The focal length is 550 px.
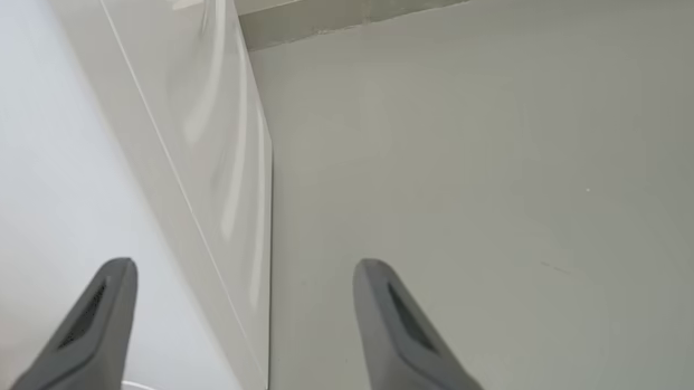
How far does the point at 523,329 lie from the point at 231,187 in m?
0.30

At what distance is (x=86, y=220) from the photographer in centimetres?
28.2

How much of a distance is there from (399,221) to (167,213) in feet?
1.32

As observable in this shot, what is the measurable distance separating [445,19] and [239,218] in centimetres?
68.8

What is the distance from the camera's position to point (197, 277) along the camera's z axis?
0.34 m

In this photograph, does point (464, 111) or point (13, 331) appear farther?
point (464, 111)

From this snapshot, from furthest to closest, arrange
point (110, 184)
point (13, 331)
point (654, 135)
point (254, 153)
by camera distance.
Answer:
1. point (654, 135)
2. point (254, 153)
3. point (13, 331)
4. point (110, 184)

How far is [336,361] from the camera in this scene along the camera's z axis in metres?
0.54

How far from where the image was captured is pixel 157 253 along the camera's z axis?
0.994 ft

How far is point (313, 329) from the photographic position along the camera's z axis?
1.865 ft

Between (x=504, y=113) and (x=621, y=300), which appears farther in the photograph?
(x=504, y=113)

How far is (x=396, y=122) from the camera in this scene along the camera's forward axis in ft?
2.71

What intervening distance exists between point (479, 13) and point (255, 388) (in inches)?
31.76

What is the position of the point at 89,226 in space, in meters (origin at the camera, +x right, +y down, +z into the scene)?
(-0.142, 0.017, 0.285)

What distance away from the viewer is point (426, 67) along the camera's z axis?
36.52 inches

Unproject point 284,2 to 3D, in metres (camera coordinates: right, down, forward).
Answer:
(-0.121, -0.358, 1.053)

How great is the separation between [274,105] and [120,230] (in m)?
0.65

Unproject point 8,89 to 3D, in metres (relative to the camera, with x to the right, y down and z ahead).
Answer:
(-0.153, -0.049, 0.228)

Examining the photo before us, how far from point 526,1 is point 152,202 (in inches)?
35.86

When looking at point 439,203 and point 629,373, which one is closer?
point 629,373

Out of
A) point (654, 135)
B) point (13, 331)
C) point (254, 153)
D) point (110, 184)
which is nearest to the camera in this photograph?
point (110, 184)

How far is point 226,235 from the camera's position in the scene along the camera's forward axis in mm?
434

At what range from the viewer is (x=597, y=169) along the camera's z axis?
0.70 meters
